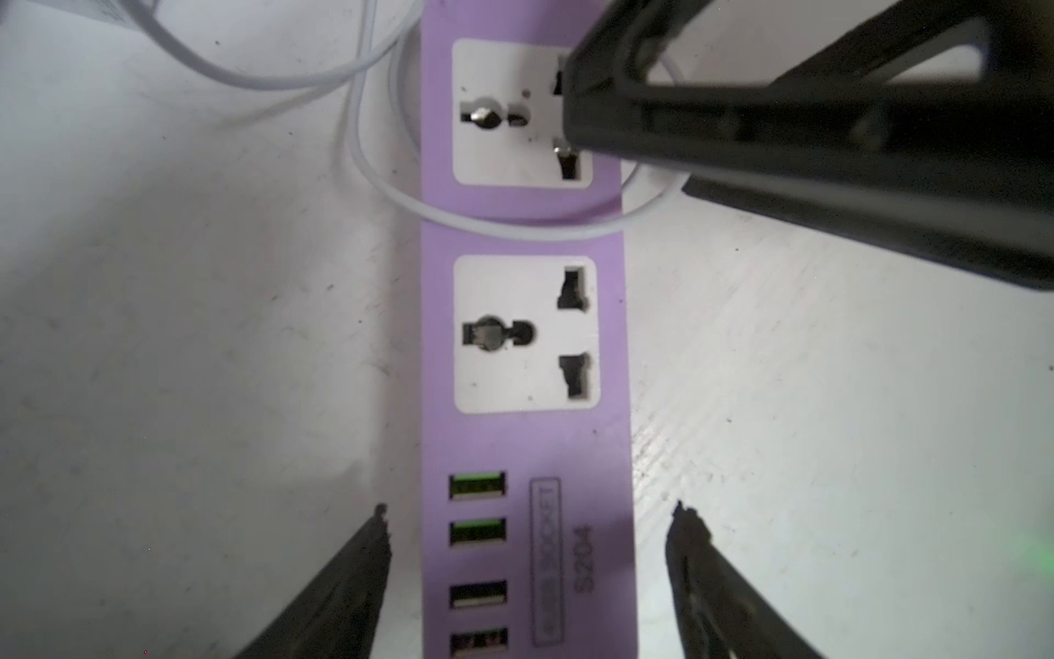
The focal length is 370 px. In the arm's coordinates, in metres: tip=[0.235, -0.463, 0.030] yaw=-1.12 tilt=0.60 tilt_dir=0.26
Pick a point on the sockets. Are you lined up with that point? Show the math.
Sockets: pixel (524, 334)
Where the gripper would land if it went straight down: (521, 535)
Offset right in the image ≈ -0.002 m
Offset up in the image ≈ 0.047 m
Image right, in the arm's axes = (cos(yaw), sin(yaw)) = (cos(-1.12), sin(-1.12)) = (0.436, -0.900)
Image up, in the arm's axes = (-sin(yaw), cos(yaw)) = (0.900, 0.436)
Move = offset right · image right + offset up · image up = -0.002 · (0.436, -0.900) + 0.047 · (0.900, 0.436) = (0.041, 0.022) m
Goal = tip + move = (0.235, -0.463) + (0.041, 0.022) = (0.276, -0.441) m
Length of the move = √(0.041² + 0.022²) = 0.047 m
Lined up (within 0.02 m)? 0.047 ≥ 0.02, so no
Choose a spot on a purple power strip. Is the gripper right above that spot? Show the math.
Purple power strip: pixel (524, 439)
Where the gripper would land if it went straight down: (521, 535)
Offset right in the image ≈ -0.002 m
Offset up in the image ≈ 0.024 m
Image right, in the arm's axes = (cos(yaw), sin(yaw)) = (cos(-1.12), sin(-1.12)) = (0.436, -0.900)
Image up, in the arm's axes = (-sin(yaw), cos(yaw)) = (0.900, 0.436)
Move = offset right · image right + offset up · image up = -0.002 · (0.436, -0.900) + 0.024 · (0.900, 0.436) = (0.021, 0.012) m
Goal = tip + move = (0.235, -0.463) + (0.021, 0.012) = (0.256, -0.451) m
Length of the move = √(0.021² + 0.012²) = 0.024 m
Lined up (within 0.02 m)? 0.024 ≥ 0.02, so no
